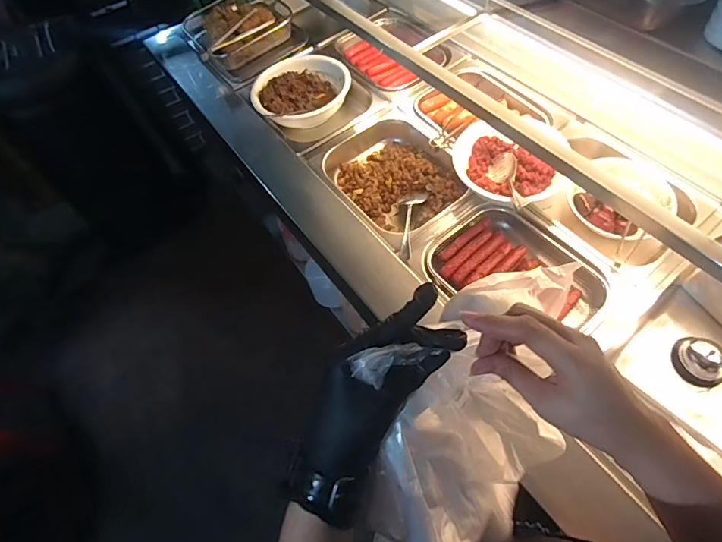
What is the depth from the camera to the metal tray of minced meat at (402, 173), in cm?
98.2
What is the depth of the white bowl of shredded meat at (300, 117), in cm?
114.7
